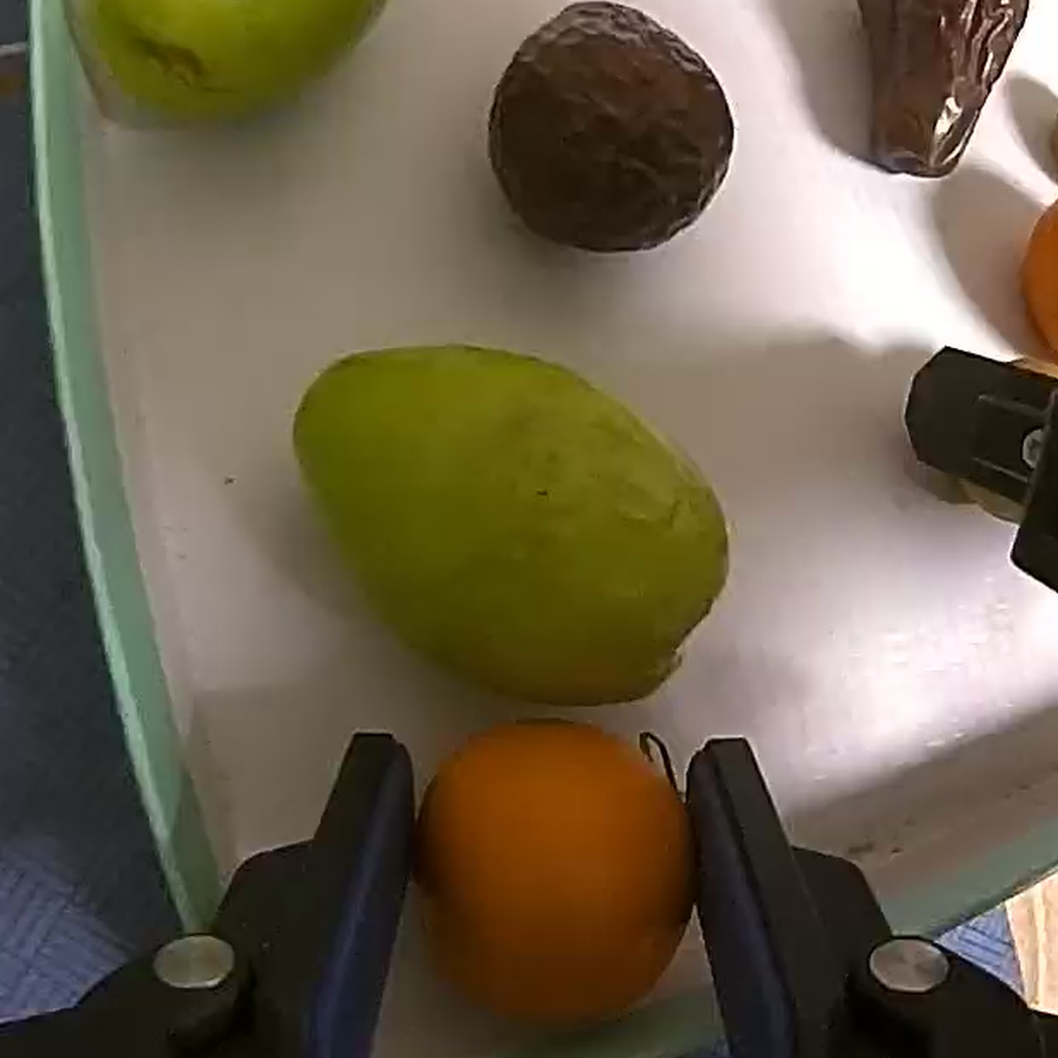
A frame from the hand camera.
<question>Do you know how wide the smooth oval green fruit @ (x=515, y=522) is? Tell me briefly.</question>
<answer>I'd put it at 1.4 inches.</answer>
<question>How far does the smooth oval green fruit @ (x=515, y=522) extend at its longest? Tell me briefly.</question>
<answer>2.0 inches, roughly.</answer>
